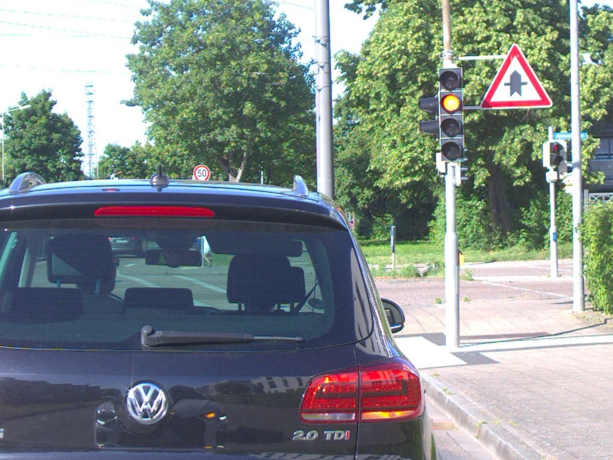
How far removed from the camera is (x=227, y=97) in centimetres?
6732

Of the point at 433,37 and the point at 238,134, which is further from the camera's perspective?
the point at 238,134

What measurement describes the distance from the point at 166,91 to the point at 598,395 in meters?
53.8

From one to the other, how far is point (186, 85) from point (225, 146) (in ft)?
10.7

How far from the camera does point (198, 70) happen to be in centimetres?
6712

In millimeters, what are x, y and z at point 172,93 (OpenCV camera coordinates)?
(-5339, -5404, 66651)

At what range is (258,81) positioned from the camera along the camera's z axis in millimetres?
66337

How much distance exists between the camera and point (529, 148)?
49.3 m

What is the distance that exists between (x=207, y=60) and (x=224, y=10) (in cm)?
425

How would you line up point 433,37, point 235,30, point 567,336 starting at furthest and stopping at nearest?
point 235,30, point 433,37, point 567,336

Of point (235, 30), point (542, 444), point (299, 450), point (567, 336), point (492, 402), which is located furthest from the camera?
point (235, 30)

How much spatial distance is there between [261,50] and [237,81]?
4.68 m

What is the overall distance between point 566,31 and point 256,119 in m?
21.2

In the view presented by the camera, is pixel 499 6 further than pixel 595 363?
Yes

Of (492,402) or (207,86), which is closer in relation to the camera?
(492,402)

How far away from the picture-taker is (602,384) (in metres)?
14.5

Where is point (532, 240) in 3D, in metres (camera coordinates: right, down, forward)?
(7.01, 0.31, 52.03)

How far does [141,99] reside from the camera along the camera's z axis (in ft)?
229

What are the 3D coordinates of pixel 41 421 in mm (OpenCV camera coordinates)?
(-750, 539, 4718)

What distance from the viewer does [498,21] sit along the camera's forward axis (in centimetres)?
4931

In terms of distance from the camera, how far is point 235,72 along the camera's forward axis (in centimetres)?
6615

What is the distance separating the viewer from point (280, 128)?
67.9 m

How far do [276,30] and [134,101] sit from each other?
710 centimetres
